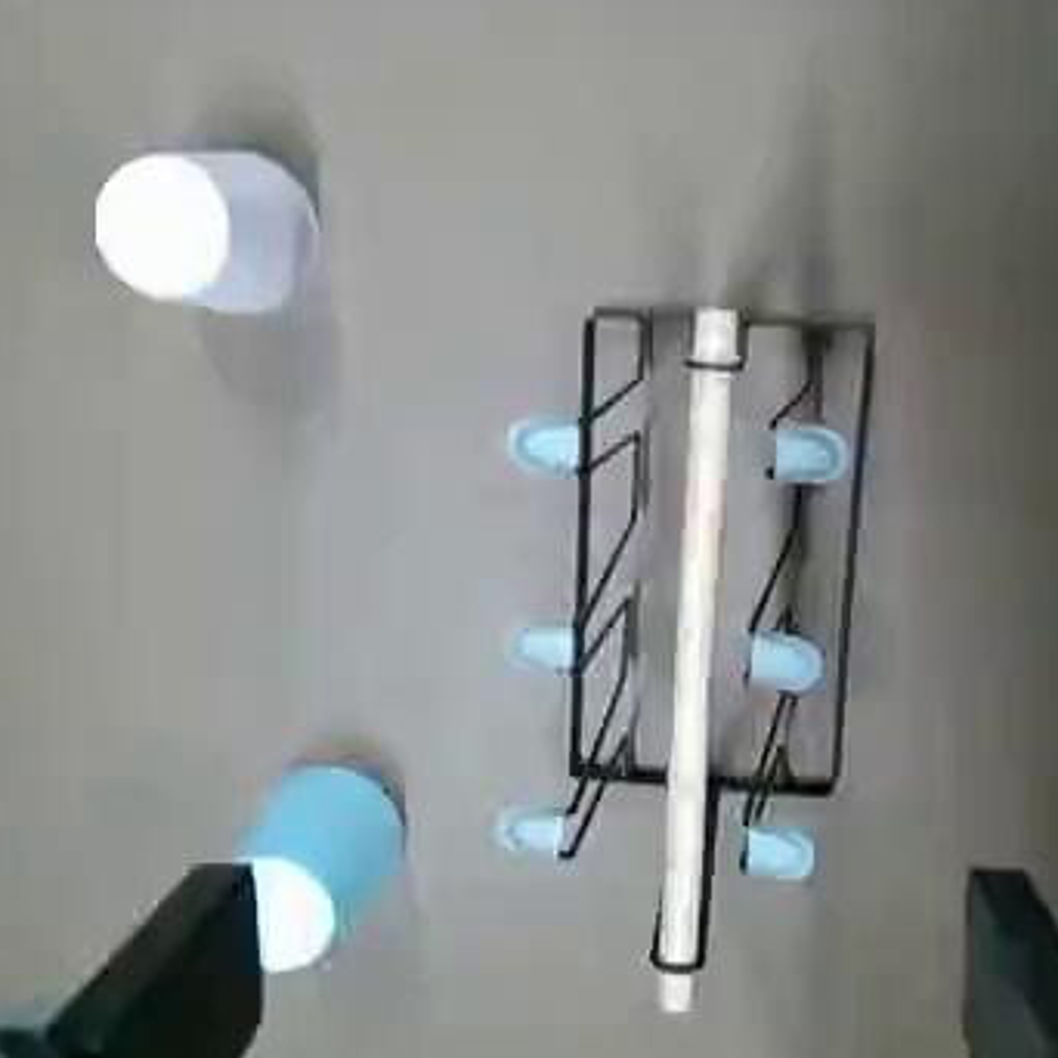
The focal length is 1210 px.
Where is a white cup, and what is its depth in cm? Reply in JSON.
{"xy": [215, 230], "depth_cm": 48.4}
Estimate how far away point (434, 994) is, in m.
0.631
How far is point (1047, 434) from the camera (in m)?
0.564
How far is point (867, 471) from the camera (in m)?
0.571
